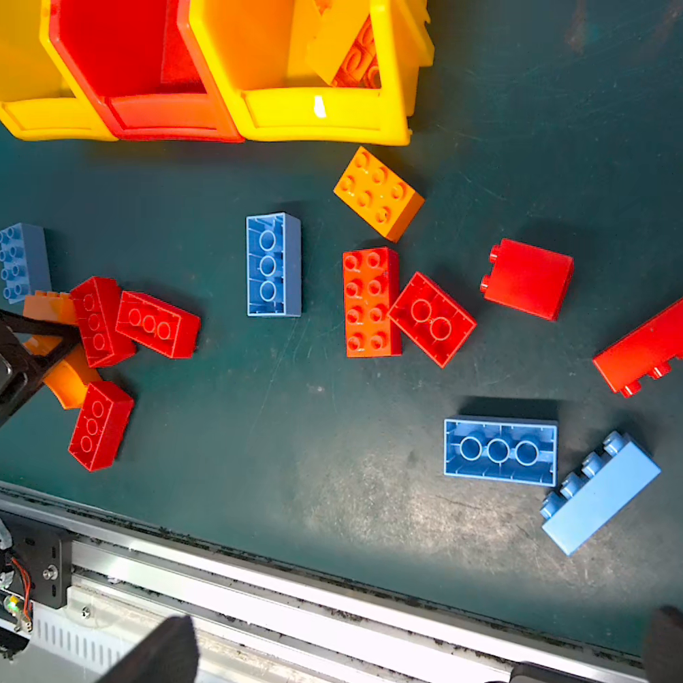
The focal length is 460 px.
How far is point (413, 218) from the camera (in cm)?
29.6
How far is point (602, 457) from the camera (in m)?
0.248
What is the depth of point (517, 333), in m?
0.276
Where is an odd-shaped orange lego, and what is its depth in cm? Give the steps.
Pixel: (371, 188)
Opposite edges: (347, 169), (410, 222)
Apparent size = √((410 − 347)² + (222 − 169)²) = 82 px
Physical size ≈ 5.2 cm
Distance from the camera = focal length × physical size ÷ apparent size = 460 × 5.2 ÷ 82 = 29.2 cm
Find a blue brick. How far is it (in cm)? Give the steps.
Pixel: (594, 495)
Opposite edges: (549, 535), (640, 449)
Apparent size = √((640 − 549)² + (535 − 449)²) = 125 px
Physical size ≈ 6.2 cm
Distance from the camera = focal length × physical size ÷ apparent size = 460 × 6.2 ÷ 125 = 22.8 cm
